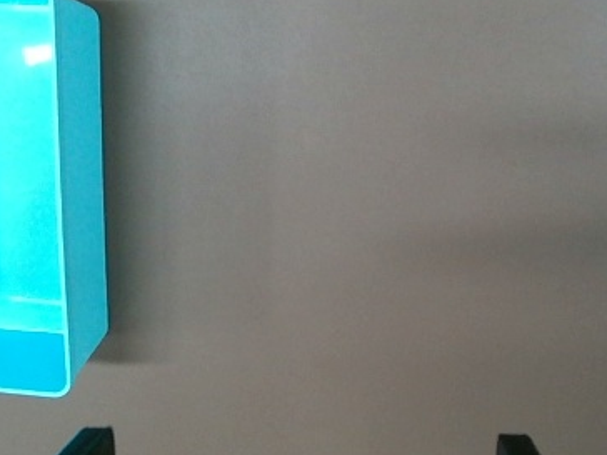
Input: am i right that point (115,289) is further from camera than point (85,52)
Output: Yes
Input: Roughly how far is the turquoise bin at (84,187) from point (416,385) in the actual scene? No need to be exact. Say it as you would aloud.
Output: Thirty-five centimetres
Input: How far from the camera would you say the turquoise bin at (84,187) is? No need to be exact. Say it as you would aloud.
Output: Fifty-four centimetres
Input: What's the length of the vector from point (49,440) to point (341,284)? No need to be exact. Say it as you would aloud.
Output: Thirty-four centimetres
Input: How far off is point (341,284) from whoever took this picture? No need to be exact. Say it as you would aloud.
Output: Fifty-nine centimetres
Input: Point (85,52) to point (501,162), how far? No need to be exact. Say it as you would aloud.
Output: Thirty-six centimetres
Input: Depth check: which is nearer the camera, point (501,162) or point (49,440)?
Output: Point (501,162)
